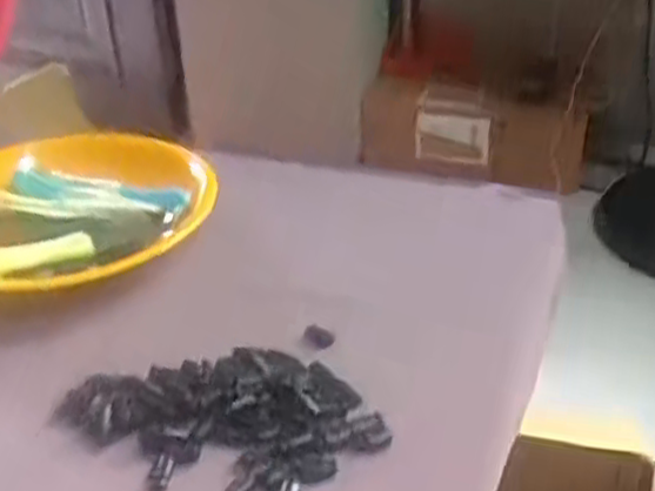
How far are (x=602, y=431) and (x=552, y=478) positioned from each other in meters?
0.070

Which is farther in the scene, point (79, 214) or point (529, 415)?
point (529, 415)

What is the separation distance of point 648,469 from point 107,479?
62.3 centimetres

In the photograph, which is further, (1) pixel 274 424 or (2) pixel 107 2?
(2) pixel 107 2

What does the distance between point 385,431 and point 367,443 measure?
0.012 metres

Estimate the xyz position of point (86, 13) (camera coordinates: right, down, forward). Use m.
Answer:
(-0.577, -0.555, 2.034)

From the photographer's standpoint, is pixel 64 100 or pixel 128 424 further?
pixel 64 100

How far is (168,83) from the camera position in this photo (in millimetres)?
1951

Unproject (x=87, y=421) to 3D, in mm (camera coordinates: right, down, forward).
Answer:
(-141, 104, 501)

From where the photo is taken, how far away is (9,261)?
636 millimetres

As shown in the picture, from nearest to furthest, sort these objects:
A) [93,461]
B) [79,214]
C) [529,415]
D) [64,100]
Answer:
[93,461] → [79,214] → [529,415] → [64,100]

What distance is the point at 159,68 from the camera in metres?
1.913

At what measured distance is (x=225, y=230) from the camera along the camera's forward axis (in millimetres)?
723

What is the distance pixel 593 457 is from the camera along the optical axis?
874 millimetres

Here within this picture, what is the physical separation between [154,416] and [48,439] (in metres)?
0.062

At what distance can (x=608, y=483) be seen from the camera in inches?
34.97

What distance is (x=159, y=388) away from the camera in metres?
0.512

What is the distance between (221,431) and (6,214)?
0.302m

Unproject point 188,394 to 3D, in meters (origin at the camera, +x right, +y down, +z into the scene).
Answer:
(-0.082, 0.088, 0.506)

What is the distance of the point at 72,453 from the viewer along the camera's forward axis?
1.581ft

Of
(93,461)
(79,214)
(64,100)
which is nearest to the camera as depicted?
(93,461)

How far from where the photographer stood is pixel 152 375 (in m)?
0.528
